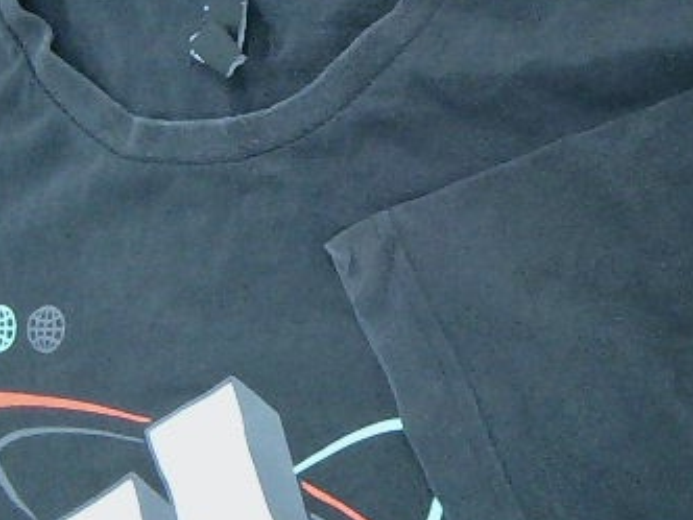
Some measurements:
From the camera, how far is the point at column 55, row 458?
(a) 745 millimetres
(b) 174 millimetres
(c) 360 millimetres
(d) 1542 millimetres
c

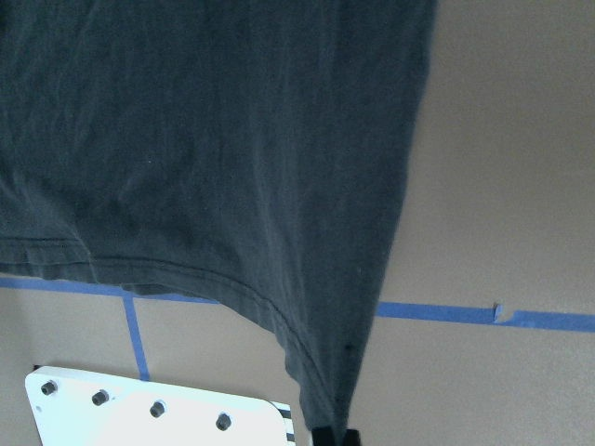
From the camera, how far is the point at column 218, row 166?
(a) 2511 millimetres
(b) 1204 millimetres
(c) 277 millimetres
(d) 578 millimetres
c

